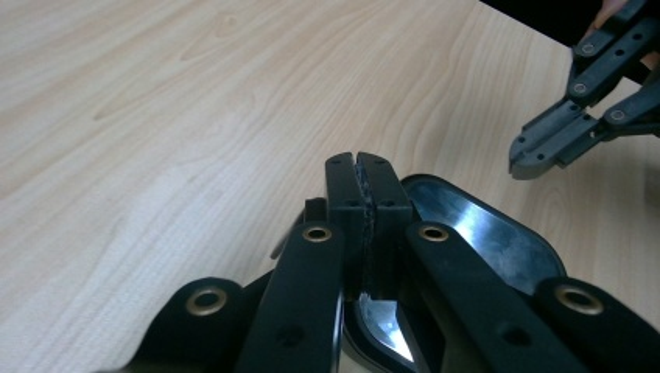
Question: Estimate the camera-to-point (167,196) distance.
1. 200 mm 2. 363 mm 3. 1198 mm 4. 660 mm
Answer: 1. 200 mm

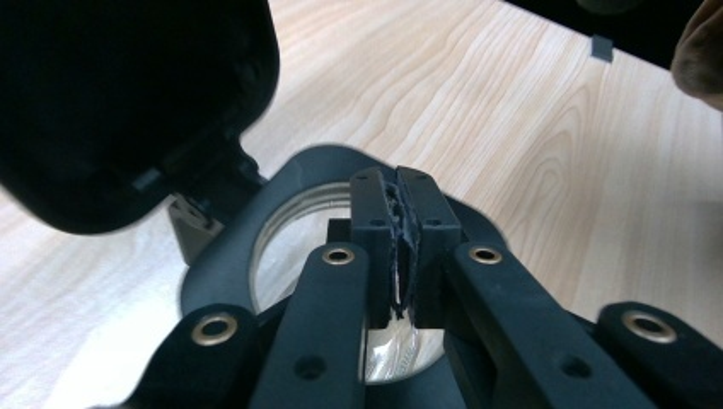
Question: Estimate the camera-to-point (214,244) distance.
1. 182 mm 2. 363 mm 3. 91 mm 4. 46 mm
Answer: 3. 91 mm

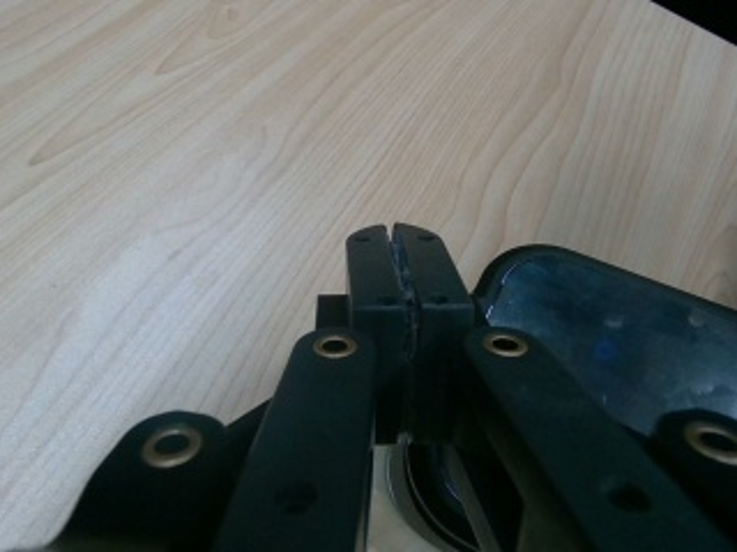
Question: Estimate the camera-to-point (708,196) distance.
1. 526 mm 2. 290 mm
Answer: 2. 290 mm

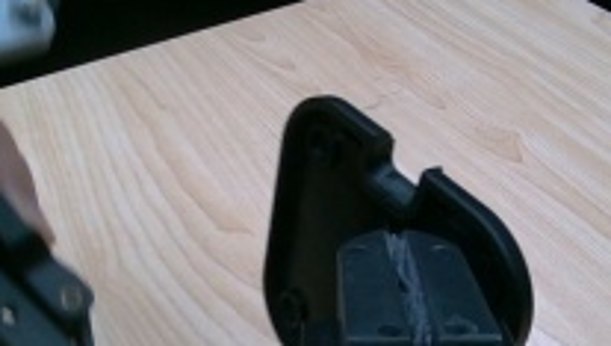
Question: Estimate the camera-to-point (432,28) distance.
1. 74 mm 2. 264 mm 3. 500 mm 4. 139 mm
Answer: 3. 500 mm

